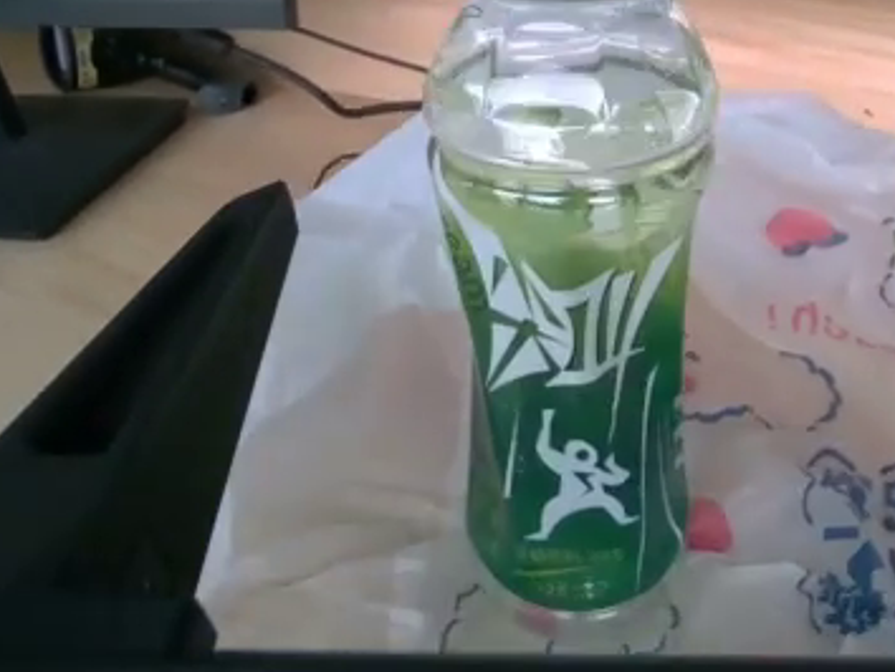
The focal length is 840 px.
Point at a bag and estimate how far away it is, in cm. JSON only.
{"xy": [843, 418], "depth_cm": 34.0}
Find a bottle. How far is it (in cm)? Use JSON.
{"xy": [570, 228], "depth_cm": 19.2}
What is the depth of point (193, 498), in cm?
8.7
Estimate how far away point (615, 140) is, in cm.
18.2
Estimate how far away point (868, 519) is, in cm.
30.5
